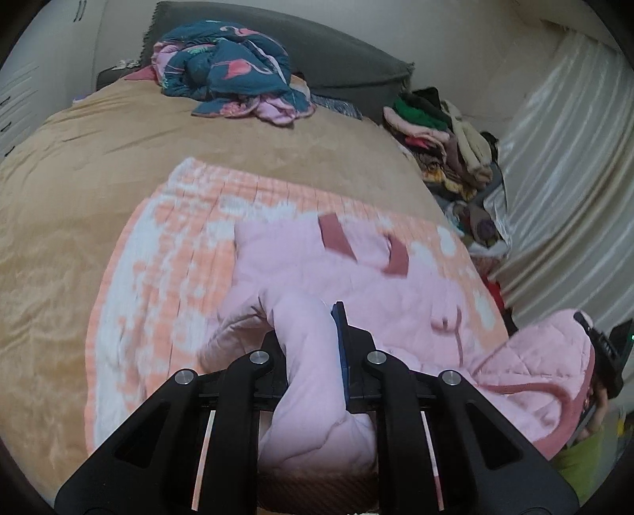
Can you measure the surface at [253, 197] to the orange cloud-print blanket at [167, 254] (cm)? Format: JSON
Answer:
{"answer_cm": 24.9}
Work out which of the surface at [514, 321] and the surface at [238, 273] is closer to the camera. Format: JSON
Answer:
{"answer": "surface at [238, 273]"}
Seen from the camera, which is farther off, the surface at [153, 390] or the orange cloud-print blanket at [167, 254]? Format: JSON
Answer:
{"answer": "orange cloud-print blanket at [167, 254]"}
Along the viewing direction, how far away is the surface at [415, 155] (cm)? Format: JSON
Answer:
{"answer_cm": 150.3}
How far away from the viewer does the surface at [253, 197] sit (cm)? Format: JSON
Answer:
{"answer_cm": 54.4}
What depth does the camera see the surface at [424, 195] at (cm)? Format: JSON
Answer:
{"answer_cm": 101.9}
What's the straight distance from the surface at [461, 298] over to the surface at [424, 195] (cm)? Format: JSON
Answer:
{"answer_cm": 65.1}
